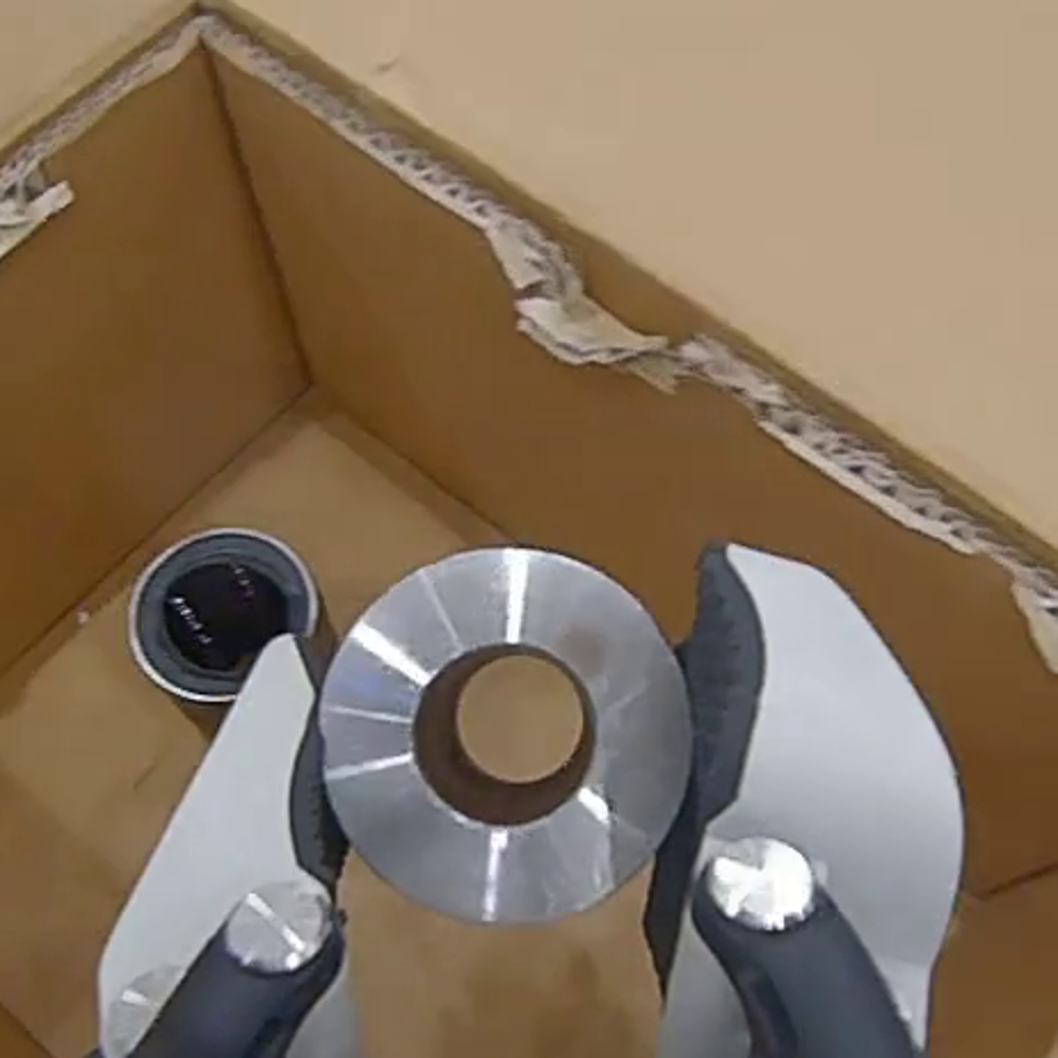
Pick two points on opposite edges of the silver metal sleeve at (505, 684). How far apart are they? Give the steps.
Actual size ≈ 3.7 cm
Edges: (505, 549), (505, 926)
Size in the image = 926 - 549 = 377 px
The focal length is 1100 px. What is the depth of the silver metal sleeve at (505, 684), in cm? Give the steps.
Distance = focal length × actual size / size in the image = 1100 × 3.7 / 377 = 10.8 cm
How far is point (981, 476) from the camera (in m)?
0.208
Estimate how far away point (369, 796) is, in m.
0.104
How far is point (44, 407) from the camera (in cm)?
29.7
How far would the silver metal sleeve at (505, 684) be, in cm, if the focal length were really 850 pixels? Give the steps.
Distance = focal length × actual size / size in the image = 850 × 3.7 / 377 = 8.3 cm
